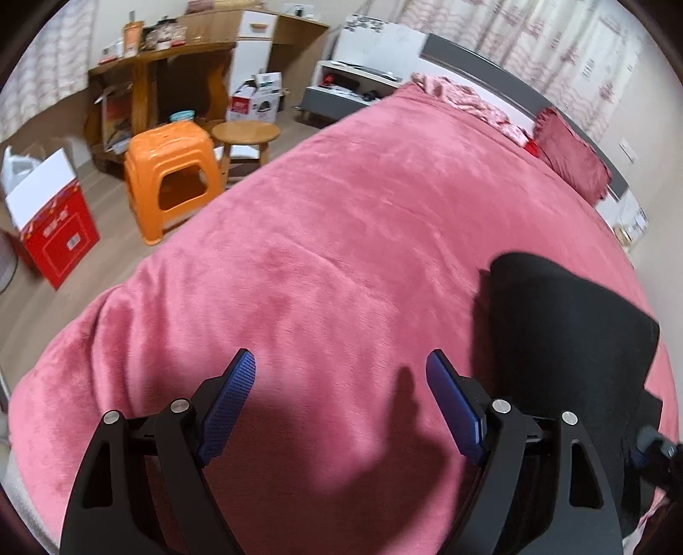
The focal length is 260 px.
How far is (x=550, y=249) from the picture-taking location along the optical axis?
278mm

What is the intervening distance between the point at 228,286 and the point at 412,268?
120 mm

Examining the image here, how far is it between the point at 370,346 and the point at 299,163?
0.191 meters

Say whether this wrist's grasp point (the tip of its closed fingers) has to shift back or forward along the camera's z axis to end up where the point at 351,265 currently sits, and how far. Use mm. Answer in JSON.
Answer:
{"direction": "forward", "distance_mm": 37}

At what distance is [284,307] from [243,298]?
23 millimetres

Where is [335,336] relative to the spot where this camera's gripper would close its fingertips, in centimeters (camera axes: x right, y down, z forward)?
(-0.3, -0.8, 0.5)

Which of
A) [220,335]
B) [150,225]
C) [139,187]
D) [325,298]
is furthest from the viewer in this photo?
[150,225]

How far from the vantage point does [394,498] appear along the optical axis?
9.1 cm

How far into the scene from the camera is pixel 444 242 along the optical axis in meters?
0.209

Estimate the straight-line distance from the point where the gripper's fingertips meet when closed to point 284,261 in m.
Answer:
0.065

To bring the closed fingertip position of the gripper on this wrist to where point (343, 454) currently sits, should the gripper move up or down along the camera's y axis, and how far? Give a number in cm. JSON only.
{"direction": "down", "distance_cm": 4.1}

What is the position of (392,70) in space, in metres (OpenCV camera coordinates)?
(0.327, -1.380, 1.249)

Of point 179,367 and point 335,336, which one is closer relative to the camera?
point 179,367

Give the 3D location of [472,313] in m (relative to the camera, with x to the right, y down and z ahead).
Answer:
(0.092, 0.020, 0.170)

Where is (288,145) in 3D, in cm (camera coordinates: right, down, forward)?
(-27.7, -72.9, 122.0)

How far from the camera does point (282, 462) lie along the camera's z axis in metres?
0.093

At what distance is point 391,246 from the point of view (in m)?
0.187

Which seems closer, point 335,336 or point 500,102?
point 335,336

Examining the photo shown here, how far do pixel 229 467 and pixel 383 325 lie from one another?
0.109 m

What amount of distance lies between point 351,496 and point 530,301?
0.503 feet

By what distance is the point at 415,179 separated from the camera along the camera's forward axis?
0.874 ft

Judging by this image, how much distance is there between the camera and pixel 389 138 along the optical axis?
1.100 ft

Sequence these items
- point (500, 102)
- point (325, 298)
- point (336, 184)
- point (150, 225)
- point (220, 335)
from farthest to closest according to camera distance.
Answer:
point (500, 102) → point (150, 225) → point (336, 184) → point (325, 298) → point (220, 335)

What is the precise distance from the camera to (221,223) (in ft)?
0.542

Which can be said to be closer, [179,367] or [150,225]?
[179,367]

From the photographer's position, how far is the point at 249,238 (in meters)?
0.161

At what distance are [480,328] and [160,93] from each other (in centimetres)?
147.4
